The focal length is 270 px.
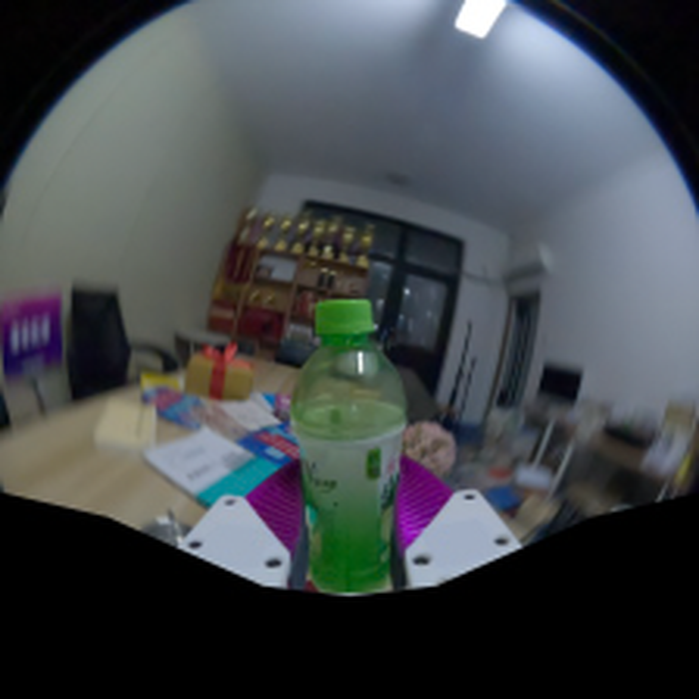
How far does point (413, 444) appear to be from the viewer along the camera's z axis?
1.472 feet

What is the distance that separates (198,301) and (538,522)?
11.810 feet

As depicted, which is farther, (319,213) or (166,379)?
(319,213)

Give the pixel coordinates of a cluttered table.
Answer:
[110,454]

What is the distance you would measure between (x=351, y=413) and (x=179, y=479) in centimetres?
39.0

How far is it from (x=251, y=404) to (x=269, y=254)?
284.5 centimetres

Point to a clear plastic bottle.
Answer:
[351, 454]

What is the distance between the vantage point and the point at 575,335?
196.8 cm

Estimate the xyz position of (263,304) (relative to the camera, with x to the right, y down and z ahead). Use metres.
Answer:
(-1.041, -0.519, 3.103)

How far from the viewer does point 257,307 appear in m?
3.099

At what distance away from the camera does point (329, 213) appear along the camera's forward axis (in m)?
3.288

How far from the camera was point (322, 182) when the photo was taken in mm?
3246

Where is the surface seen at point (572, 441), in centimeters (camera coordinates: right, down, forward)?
(162.7, 68.8, 139.1)

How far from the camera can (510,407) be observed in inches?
122.26

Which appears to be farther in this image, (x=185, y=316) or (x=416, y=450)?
(x=185, y=316)

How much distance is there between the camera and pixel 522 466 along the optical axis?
5.613 ft

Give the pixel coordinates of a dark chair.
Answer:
(101, 338)

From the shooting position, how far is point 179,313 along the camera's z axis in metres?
2.341

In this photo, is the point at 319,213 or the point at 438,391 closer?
the point at 319,213

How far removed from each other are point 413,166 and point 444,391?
9.542ft
